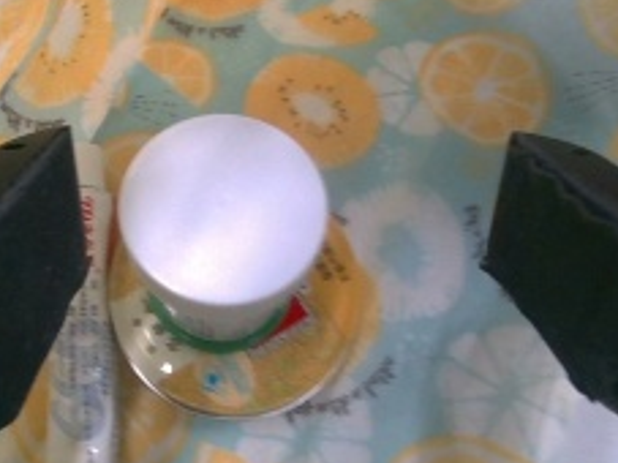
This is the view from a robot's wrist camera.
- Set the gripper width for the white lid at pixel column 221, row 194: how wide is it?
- Around 4.0 cm across.
